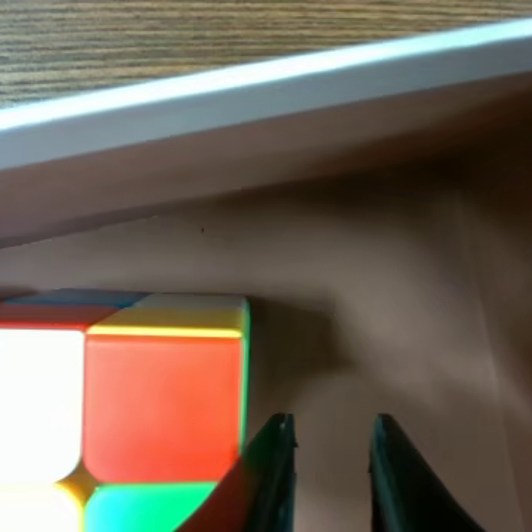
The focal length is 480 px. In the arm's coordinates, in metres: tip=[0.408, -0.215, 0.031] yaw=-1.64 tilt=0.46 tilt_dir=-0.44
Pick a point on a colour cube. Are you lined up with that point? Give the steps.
Colour cube: pixel (84, 382)
Where the gripper would land: (308, 386)
Error right in the picture ≈ -0.044 m
Error up in the picture ≈ 0.014 m
Picture right, in the arm's axes = (cos(yaw), sin(yaw)) = (cos(-1.64), sin(-1.64)) = (-0.069, -0.998)
Picture up, in the arm's axes = (-sin(yaw), cos(yaw)) = (0.998, -0.069)
Move = error right × picture right + error up × picture up = -0.044 × (-0.069, -0.998) + 0.014 × (0.998, -0.069) = (0.017, 0.043) m
Goal = tip + move = (0.408, -0.215) + (0.017, 0.043) = (0.425, -0.172) m
Length of the move = √(0.017² + 0.043²) = 0.046 m
Lined up (within 0.02 m)? 0.046 ≥ 0.02, so no
